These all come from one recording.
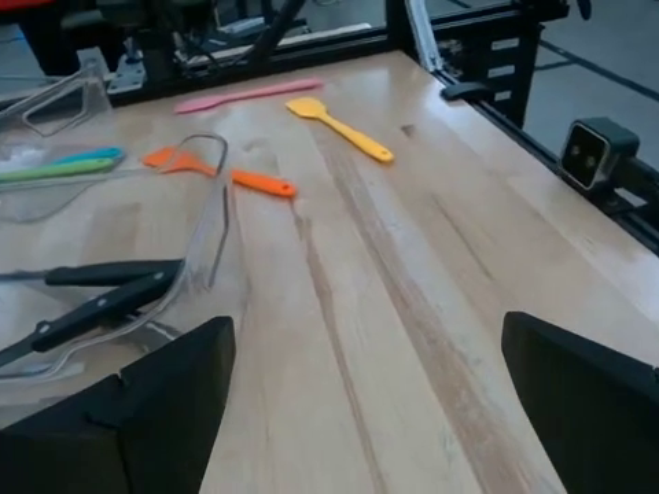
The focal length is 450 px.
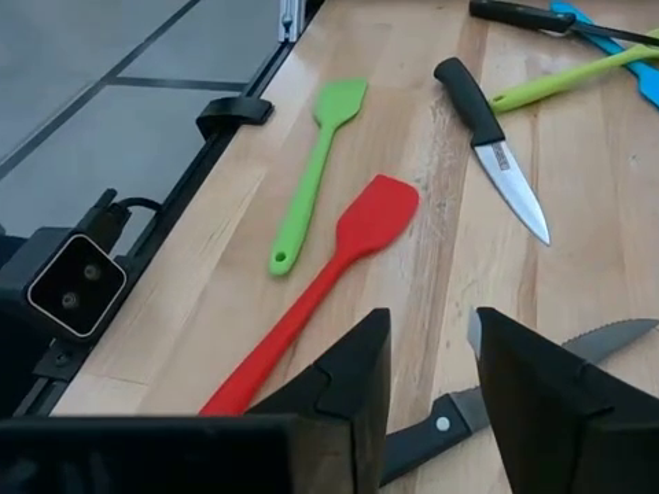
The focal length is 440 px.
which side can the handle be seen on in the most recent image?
Right.
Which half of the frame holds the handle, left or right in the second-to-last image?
Left.
